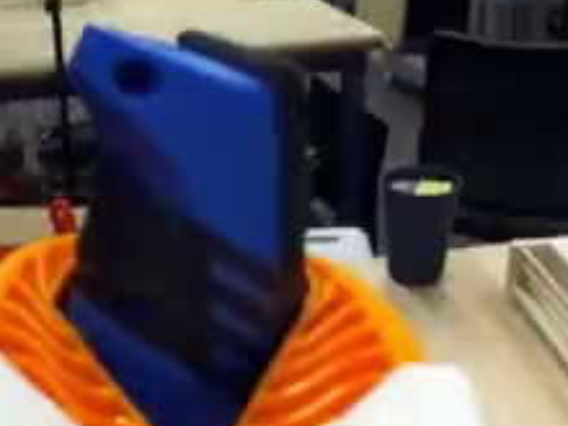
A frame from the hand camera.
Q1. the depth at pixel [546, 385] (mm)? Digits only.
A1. 833

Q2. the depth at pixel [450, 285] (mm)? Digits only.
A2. 1002

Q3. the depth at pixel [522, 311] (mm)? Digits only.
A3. 954

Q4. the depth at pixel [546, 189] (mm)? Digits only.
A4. 2018

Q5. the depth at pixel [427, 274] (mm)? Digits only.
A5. 1003

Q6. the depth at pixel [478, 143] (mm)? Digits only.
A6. 2001

